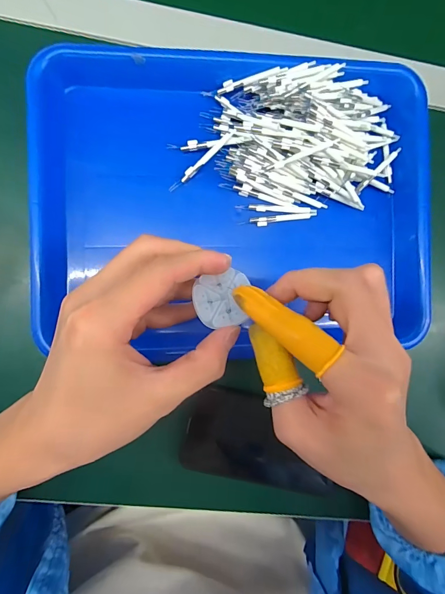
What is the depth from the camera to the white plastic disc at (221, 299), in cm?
20.1
